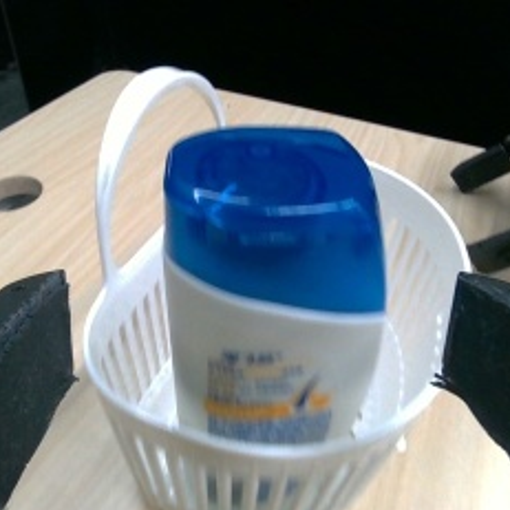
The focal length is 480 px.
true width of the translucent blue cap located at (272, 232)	42 mm
